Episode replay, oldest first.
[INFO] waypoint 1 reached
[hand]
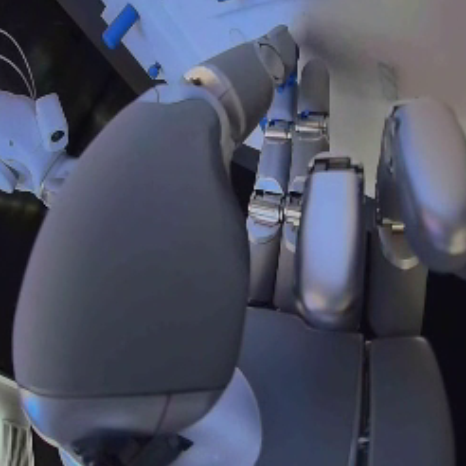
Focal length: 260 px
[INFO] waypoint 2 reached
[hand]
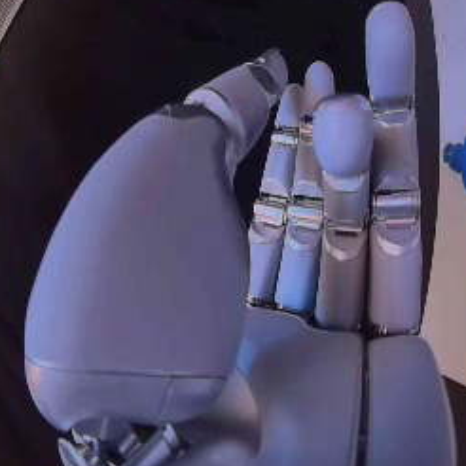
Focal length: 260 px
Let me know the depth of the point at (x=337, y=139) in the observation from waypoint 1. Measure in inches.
6.7 inches
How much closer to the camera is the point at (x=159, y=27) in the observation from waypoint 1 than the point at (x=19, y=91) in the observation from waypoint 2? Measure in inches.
21.4 inches
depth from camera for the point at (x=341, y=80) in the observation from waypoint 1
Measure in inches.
4.8 inches
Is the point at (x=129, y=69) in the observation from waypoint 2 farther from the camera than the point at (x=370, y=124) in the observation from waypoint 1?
Yes
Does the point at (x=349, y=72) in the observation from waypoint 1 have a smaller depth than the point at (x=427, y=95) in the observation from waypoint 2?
Yes
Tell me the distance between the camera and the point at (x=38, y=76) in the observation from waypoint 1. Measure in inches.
28.8 inches
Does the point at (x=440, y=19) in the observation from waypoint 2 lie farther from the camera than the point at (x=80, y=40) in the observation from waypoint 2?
No
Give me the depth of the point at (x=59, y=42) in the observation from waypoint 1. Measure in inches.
28.9 inches
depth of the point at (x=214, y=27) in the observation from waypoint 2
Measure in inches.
25.4 inches
